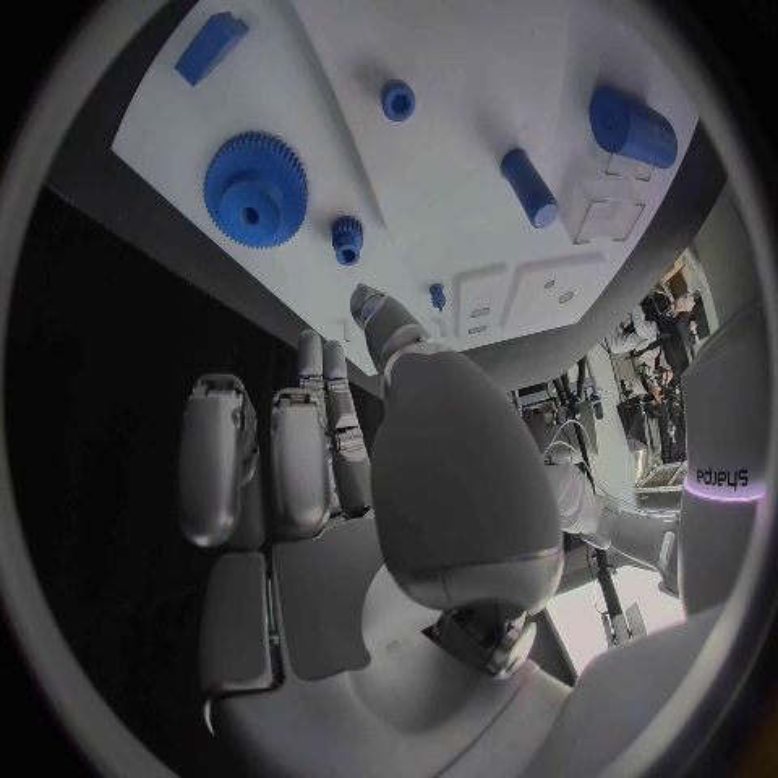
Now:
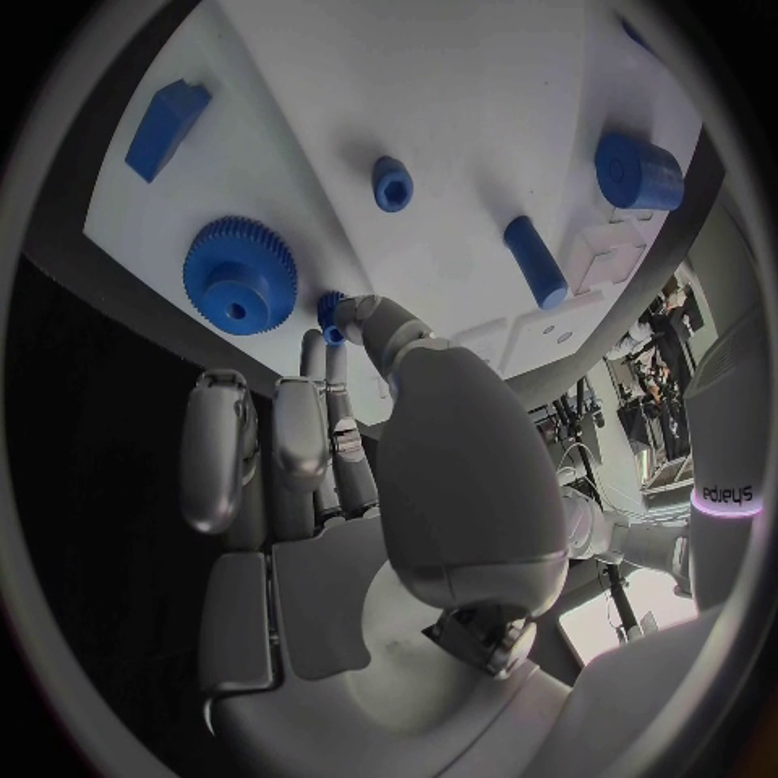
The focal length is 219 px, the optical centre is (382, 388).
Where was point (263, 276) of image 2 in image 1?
[278, 184]
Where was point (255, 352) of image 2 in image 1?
[264, 278]
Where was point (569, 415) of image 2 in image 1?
[569, 396]
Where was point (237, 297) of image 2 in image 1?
[252, 201]
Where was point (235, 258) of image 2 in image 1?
[254, 166]
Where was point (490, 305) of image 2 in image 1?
[491, 245]
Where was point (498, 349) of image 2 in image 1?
[499, 298]
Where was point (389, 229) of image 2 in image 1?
[396, 148]
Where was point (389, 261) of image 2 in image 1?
[394, 179]
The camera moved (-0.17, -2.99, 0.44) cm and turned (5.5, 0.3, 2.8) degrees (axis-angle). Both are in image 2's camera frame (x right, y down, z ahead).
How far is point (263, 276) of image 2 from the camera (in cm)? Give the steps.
Same point in image 1: (278, 184)
Lens distortion: too large to triangulate
Depth ~ 8.9 cm
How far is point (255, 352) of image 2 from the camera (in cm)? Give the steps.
Same point in image 1: (264, 278)
Lens distortion: too large to triangulate
Depth ~ 14.9 cm
